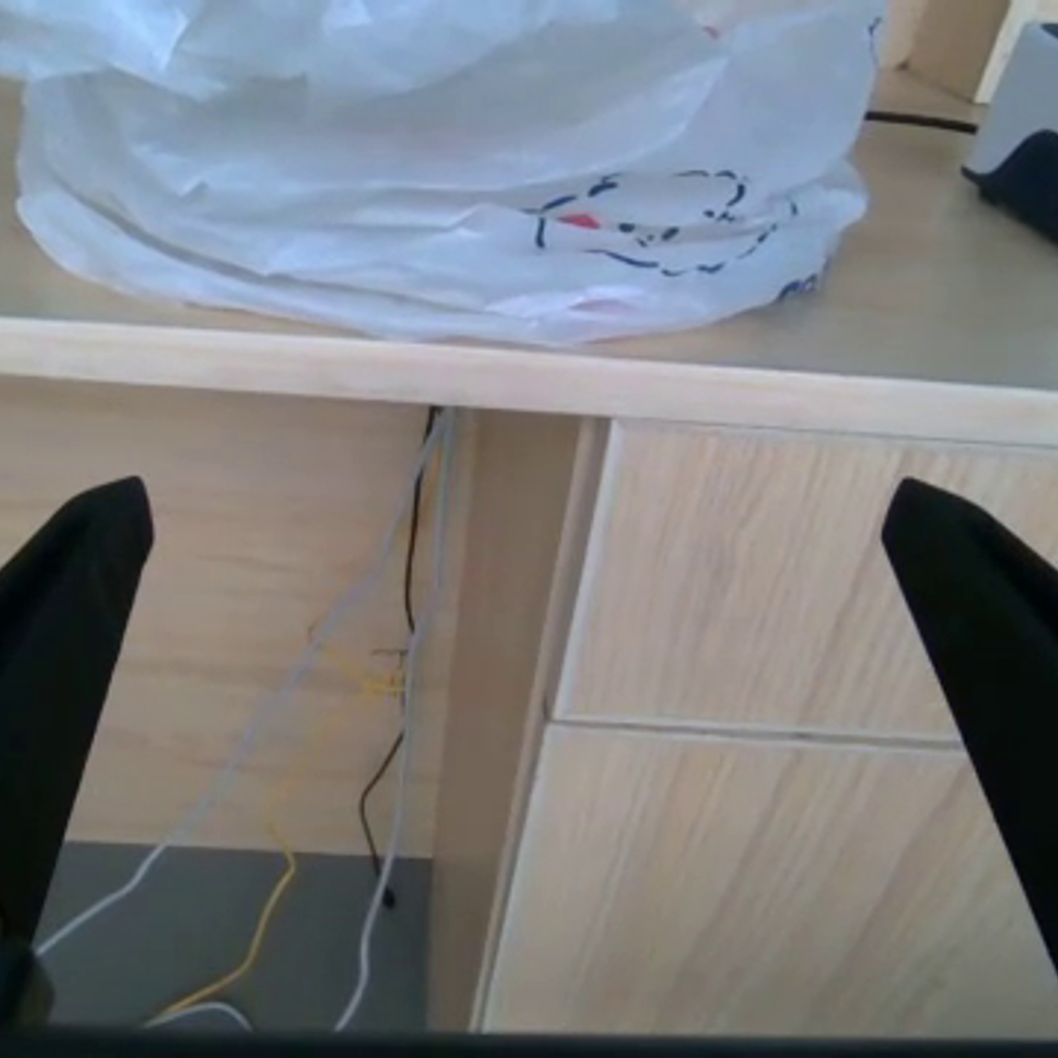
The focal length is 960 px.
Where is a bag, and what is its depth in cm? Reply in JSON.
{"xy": [518, 171], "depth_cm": 23.7}
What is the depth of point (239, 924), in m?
1.081
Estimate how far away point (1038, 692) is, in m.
0.095
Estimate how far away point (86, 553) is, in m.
0.110
